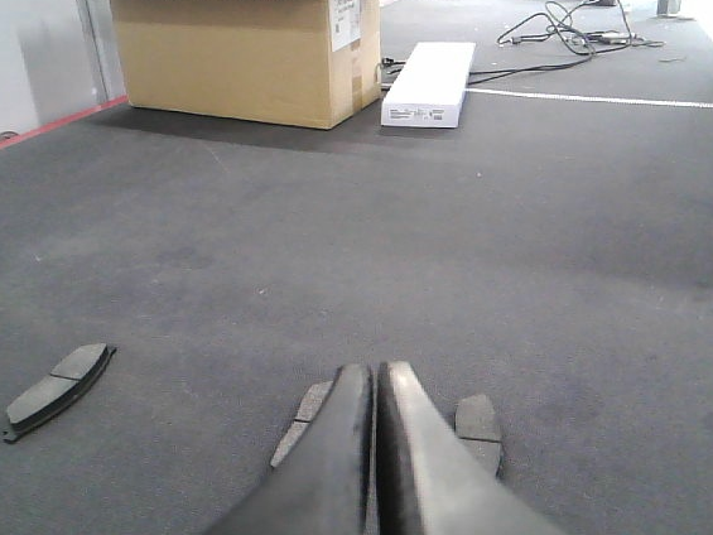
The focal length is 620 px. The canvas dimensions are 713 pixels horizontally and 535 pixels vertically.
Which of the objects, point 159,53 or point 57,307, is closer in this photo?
point 57,307

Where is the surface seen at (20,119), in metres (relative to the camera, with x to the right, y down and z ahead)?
(-0.629, -0.279, 1.188)

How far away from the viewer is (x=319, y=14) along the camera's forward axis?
3.380ft

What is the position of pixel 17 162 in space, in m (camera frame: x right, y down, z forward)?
(-0.549, -0.171, 1.028)

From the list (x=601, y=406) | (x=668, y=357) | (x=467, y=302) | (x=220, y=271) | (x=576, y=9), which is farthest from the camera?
(x=576, y=9)

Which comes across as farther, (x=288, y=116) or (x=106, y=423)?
(x=288, y=116)

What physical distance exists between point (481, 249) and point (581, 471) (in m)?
0.330

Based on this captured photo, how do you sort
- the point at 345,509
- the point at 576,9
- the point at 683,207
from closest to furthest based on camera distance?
the point at 345,509
the point at 683,207
the point at 576,9

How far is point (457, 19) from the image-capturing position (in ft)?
7.610

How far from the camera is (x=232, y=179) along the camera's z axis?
93.2 cm

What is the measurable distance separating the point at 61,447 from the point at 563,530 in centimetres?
36.0

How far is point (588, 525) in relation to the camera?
15.56 inches

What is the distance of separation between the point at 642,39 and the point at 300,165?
134.7cm

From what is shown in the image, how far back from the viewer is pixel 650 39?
181.7 cm

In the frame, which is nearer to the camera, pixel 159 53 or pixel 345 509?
pixel 345 509

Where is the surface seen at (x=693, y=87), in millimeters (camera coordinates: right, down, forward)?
(723, -387, 1318)

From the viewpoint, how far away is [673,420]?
47.0 cm

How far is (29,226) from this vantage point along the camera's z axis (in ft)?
2.654

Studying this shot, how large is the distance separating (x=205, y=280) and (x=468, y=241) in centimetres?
30.6

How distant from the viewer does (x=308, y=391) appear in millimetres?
503

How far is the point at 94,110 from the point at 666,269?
44.45 inches

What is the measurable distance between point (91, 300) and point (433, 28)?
1843 millimetres

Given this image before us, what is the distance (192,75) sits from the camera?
118.5 centimetres
